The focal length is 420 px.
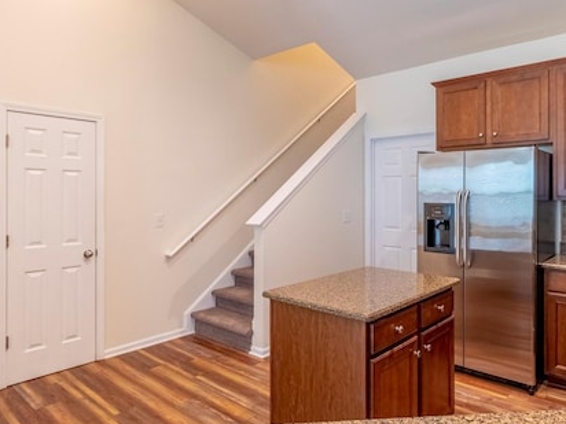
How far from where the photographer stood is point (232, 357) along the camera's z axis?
3.70 meters

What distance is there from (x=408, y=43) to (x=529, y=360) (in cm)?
288

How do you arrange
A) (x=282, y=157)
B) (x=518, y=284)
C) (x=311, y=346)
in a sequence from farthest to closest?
(x=282, y=157)
(x=518, y=284)
(x=311, y=346)

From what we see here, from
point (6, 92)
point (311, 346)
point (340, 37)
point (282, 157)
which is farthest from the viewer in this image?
point (282, 157)

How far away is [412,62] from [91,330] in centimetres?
381

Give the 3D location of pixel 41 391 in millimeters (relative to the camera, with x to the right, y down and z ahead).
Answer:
(-1688, 1278, 3272)

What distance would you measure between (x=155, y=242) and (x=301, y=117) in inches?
97.6

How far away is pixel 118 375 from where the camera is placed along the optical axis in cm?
347

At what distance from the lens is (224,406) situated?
2.86 metres

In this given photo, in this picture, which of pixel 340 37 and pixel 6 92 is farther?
pixel 340 37

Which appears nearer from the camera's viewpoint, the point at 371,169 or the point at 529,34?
the point at 529,34

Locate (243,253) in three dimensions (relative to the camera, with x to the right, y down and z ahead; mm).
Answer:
(-420, 467, 4907)

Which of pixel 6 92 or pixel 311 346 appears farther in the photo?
pixel 6 92

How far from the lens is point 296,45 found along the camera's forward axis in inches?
177

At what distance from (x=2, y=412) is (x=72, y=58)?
2624 millimetres

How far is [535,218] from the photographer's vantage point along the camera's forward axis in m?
2.69

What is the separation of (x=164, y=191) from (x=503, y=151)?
303cm

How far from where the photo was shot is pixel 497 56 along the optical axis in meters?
3.53

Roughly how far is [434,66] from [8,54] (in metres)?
3.53

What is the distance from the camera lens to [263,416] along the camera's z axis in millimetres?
2717

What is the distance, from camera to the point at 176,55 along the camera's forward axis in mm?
4296

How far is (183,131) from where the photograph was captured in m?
4.37

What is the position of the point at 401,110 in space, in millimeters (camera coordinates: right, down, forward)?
(1246, -1059, 4282)
